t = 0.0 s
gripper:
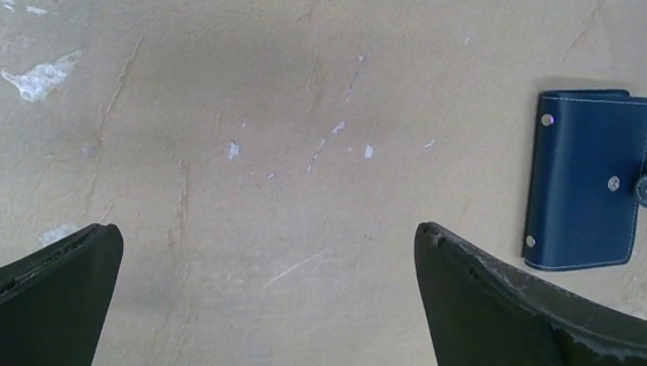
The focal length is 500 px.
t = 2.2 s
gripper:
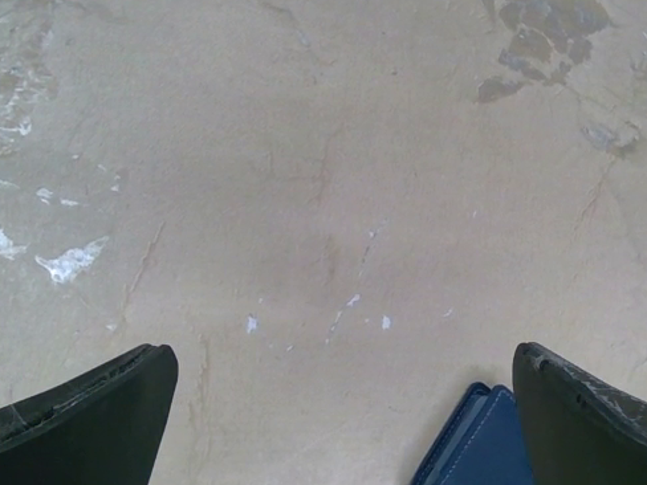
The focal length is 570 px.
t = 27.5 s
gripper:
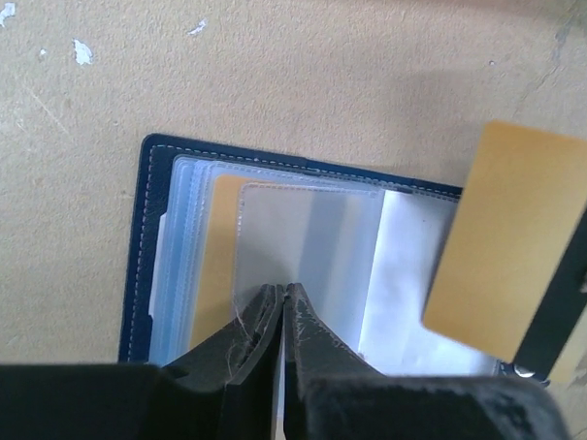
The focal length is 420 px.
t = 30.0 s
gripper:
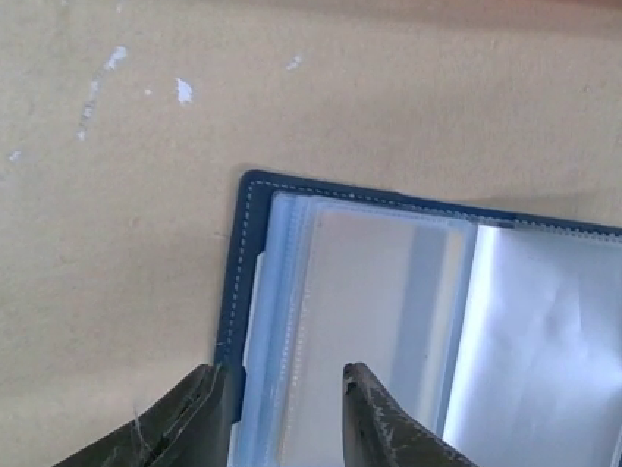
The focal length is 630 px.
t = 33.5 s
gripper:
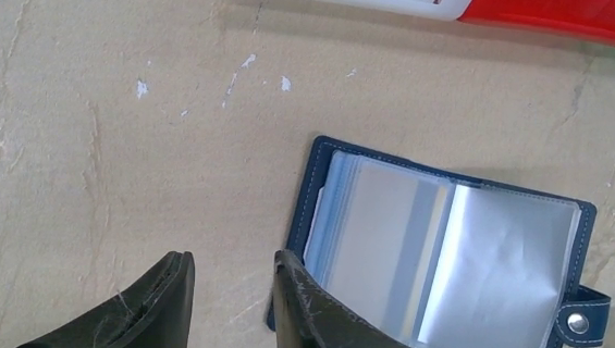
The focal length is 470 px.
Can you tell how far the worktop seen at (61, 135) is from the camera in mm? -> 202
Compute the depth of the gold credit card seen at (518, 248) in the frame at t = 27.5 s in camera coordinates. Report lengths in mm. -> 135
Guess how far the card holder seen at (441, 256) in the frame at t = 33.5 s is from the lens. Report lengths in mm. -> 263
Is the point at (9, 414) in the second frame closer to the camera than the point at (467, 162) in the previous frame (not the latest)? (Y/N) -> Y
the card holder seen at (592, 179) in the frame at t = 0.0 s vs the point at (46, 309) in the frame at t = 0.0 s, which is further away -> card holder seen at (592, 179) in the frame at t = 0.0 s
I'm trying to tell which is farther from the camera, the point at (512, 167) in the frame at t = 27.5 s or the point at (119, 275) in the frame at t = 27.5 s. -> point at (119, 275) in the frame at t = 27.5 s
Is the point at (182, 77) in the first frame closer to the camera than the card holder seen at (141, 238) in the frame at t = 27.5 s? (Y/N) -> N
